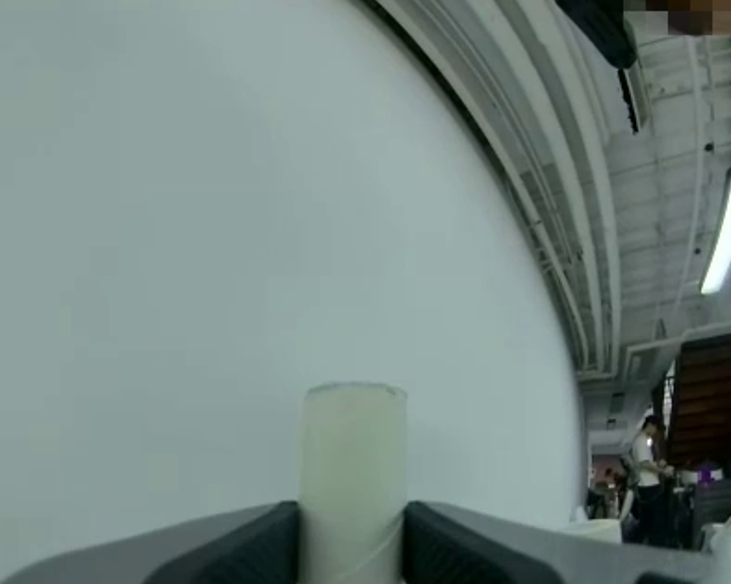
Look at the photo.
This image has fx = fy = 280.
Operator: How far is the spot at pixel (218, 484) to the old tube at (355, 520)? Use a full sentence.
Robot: Measured point to point, the spot at pixel (218, 484) and the old tube at (355, 520) are 12.0 cm apart.
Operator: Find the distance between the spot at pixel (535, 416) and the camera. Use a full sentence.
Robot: Along the camera's viewing axis, the spot at pixel (535, 416) is 79.7 cm out.
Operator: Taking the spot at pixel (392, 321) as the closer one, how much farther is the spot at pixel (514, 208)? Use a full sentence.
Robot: The depth of the spot at pixel (514, 208) minus the depth of the spot at pixel (392, 321) comes out to 119.3 cm.
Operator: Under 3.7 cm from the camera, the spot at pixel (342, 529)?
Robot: No.
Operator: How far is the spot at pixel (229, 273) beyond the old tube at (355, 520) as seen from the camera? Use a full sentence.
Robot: The spot at pixel (229, 273) is more remote from the camera than the old tube at (355, 520) by 12.7 cm.
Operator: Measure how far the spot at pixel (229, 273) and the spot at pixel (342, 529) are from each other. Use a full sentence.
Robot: The straight-line distance between the spot at pixel (229, 273) and the spot at pixel (342, 529) is 18.9 cm.
